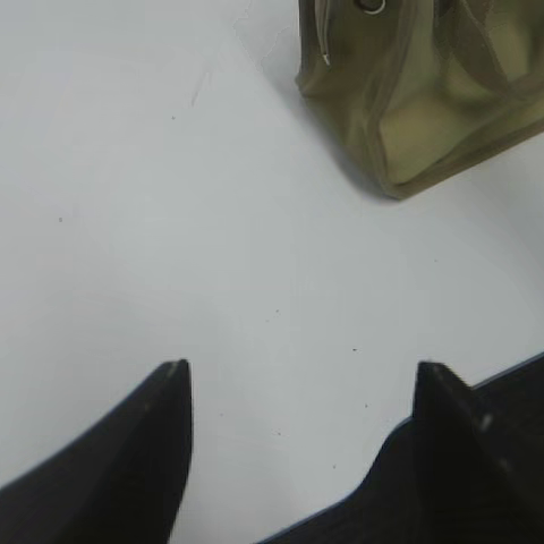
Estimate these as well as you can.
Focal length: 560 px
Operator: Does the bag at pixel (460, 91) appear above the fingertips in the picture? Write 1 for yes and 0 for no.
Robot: 1.
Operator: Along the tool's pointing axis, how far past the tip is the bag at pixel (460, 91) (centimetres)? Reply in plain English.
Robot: 30.7 cm more.
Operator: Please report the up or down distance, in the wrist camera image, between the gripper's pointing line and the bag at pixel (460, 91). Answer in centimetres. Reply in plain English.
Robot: The bag at pixel (460, 91) is 3.8 cm up.
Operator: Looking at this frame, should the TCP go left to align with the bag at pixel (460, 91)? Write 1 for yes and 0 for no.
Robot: 0
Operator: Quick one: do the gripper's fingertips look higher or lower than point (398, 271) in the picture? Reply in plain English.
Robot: In the picture, the gripper's fingertips appear lower than point (398, 271).
